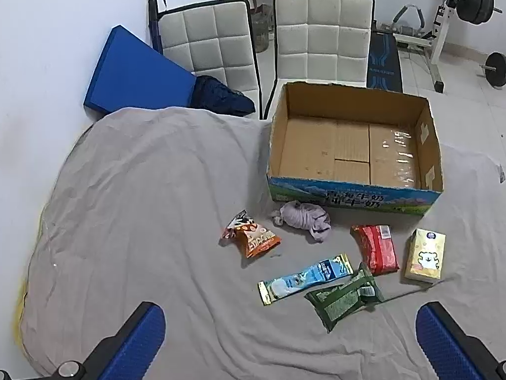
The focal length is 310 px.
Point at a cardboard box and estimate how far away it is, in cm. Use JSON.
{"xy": [344, 146], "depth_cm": 62.7}
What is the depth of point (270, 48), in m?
1.86
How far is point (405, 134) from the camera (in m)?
0.64
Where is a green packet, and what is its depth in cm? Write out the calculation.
Location: (338, 301)
Opposite edges: (317, 312), (374, 280)
Apparent size = √((374 − 317)² + (312 − 280)²) = 65 px
True size ≈ 10.5 cm
Depth = focal length × true size ÷ apparent size = 310 × 10.5 ÷ 65 = 50.1 cm
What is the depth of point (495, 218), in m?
0.55
